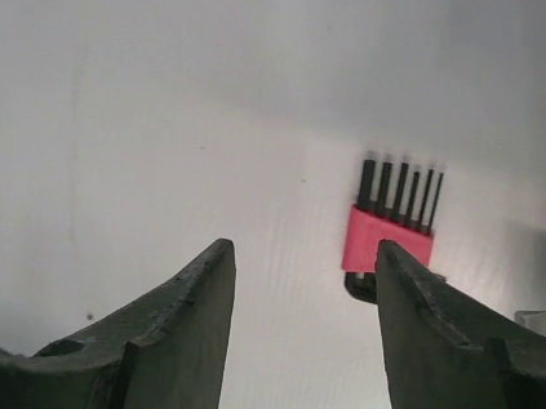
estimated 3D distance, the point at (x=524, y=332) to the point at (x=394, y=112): 12.5 centimeters
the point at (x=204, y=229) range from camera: 24.3 centimeters
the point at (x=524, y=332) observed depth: 8.0 centimeters
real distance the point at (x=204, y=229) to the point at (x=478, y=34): 14.6 centimeters
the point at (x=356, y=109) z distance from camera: 19.7 centimeters
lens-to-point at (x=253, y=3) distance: 20.3 centimeters
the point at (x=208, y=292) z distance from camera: 10.9 centimeters
